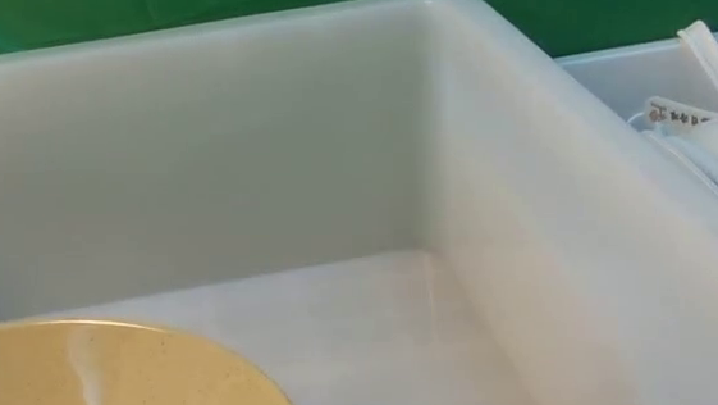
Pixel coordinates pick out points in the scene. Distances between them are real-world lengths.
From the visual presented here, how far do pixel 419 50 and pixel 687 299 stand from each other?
291 mm

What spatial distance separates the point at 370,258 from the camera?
2.295 ft

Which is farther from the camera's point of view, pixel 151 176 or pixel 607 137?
pixel 151 176

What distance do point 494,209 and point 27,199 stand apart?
0.256m

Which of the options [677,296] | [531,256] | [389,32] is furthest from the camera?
[389,32]

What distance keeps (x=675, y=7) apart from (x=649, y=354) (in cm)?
35.9

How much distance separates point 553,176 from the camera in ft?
1.679

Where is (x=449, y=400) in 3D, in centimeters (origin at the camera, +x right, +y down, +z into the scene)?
(4.4, 9.7, 56.3)

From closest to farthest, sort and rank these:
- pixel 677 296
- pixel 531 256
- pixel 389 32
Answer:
pixel 677 296
pixel 531 256
pixel 389 32

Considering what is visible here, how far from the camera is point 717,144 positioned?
64.7 cm

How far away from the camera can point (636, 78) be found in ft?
2.355

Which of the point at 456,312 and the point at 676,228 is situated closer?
the point at 676,228

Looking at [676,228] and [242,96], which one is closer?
[676,228]

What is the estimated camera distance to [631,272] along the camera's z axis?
441mm

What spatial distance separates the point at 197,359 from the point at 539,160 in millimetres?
186

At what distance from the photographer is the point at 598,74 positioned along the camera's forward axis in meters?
0.715

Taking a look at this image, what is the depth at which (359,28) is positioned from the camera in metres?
0.640

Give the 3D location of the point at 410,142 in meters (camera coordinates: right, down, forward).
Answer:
(0.029, -0.034, 0.674)

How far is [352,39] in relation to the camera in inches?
25.23

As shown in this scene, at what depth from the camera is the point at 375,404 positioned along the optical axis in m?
0.563

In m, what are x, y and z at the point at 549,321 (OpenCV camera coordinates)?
(0.087, 0.054, 0.530)

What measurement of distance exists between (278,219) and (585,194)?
0.240 metres

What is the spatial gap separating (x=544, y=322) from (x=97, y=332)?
8.23 inches
